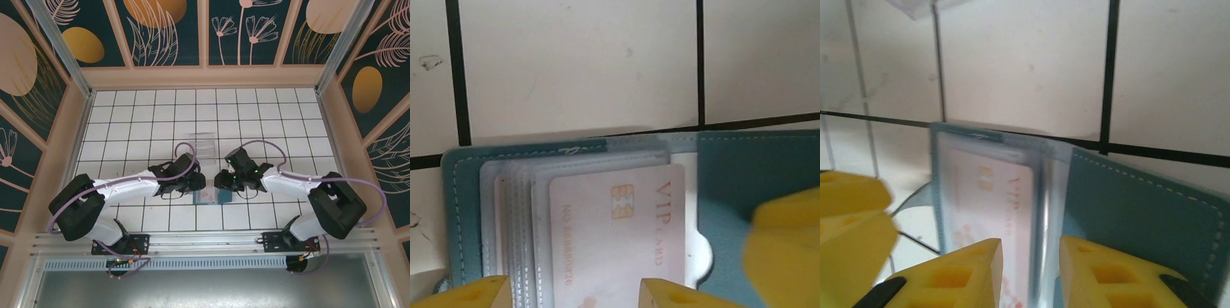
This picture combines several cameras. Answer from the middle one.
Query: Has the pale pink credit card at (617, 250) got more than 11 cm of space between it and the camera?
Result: yes
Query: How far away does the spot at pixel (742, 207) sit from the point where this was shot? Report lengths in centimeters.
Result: approximately 16.4 cm
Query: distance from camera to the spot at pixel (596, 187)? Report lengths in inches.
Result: approximately 5.2 in
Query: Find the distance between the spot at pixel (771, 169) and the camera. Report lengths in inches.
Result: approximately 6.6 in
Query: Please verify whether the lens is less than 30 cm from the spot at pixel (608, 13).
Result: yes
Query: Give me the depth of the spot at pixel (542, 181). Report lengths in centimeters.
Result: approximately 12.6 cm
